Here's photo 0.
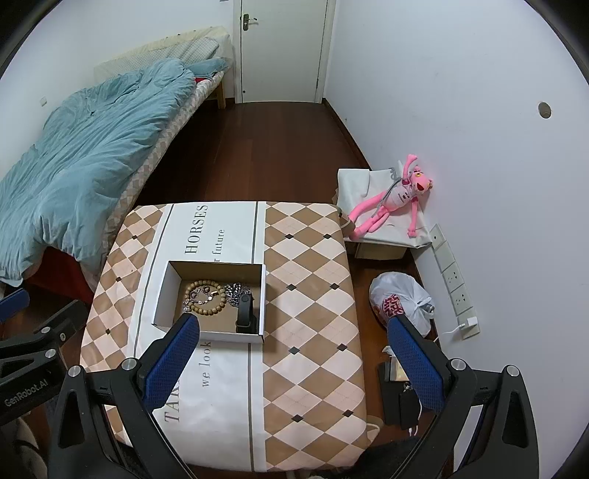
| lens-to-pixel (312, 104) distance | 211.2 cm. |
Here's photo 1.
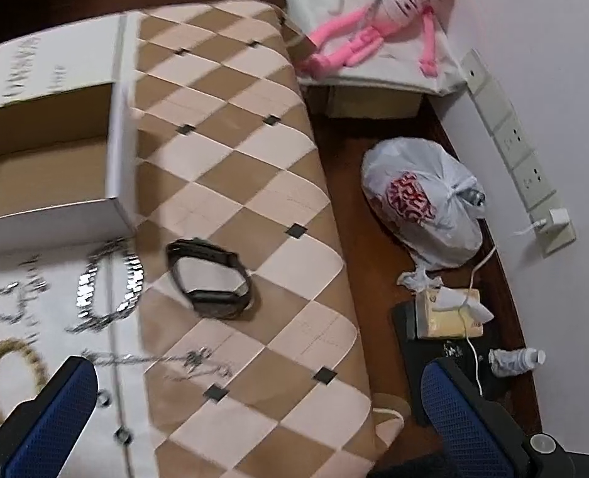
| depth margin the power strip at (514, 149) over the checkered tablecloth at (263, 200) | 32.9 cm. |
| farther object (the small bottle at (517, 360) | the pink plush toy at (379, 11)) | The pink plush toy. |
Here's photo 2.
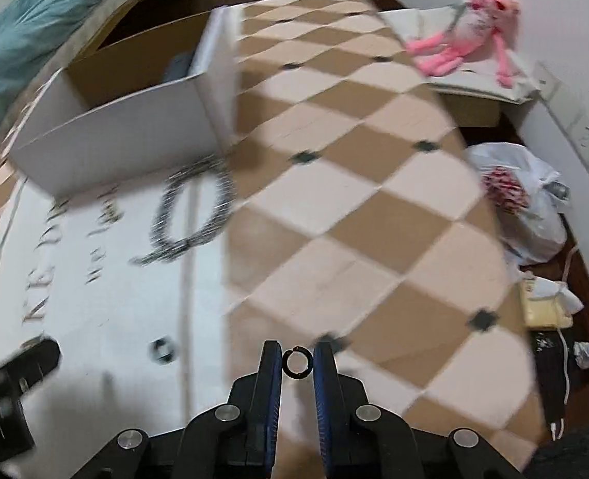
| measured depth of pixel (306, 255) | 17.4 cm. |
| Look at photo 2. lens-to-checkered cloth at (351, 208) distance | 18.5 cm. |
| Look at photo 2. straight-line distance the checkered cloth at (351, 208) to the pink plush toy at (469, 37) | 76.4 cm. |
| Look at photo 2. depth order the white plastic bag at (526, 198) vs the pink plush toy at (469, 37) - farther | The pink plush toy. |
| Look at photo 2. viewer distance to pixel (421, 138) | 20.5 cm. |
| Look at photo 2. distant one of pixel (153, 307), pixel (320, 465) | Pixel (153, 307). |
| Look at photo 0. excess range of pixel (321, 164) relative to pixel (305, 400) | 110.3 cm. |
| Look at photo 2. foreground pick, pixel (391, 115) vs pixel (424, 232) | Pixel (424, 232). |
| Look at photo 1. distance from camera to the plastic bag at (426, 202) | 67.0 cm. |
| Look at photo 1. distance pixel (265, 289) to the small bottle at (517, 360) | 61.0 cm. |
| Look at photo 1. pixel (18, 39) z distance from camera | 38.5 cm. |
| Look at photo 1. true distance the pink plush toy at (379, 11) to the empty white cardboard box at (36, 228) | 82.4 cm. |
